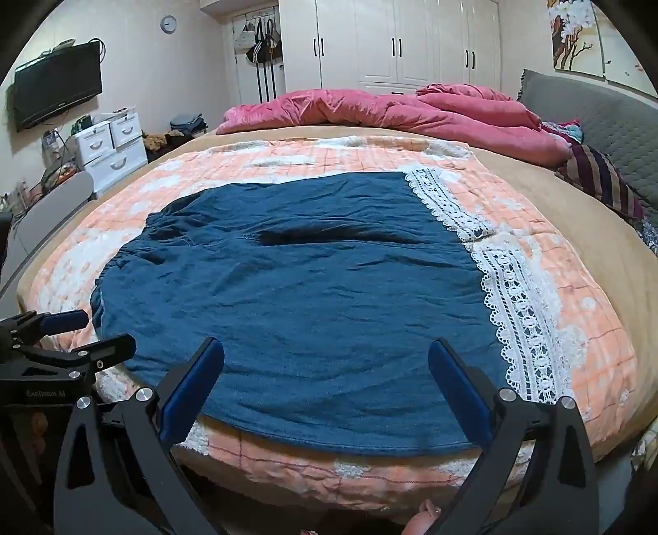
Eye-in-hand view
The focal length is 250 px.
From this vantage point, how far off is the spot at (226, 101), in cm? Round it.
About 263 cm from the camera.
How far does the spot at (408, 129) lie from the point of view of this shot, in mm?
The camera is 834 mm from the spot at (408, 129).
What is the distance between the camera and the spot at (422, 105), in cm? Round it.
The depth is 95 cm.
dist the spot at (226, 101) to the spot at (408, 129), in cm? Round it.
300 cm or so.
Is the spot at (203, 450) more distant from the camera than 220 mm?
No
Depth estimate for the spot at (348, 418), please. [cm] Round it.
It's 14 cm away.
